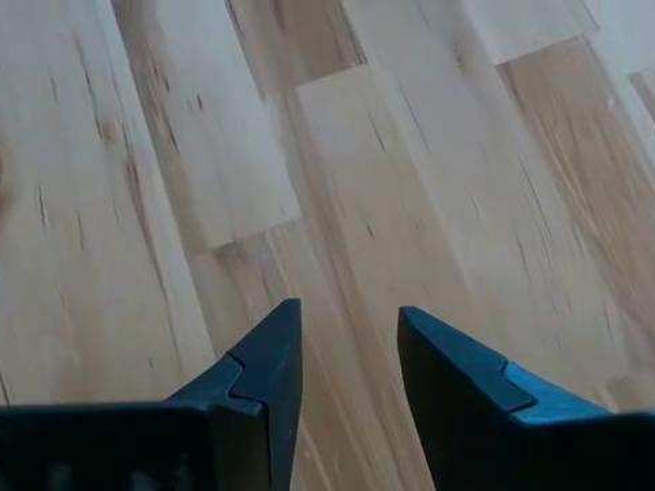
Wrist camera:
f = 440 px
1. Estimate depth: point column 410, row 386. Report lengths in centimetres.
The depth is 9.6 cm.
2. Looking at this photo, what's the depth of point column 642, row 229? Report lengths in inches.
Estimated at 6.0 in.
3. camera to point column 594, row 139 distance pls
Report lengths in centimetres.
Roughly 16.1 cm.
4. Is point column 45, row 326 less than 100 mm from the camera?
No
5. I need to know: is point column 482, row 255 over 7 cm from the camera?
Yes
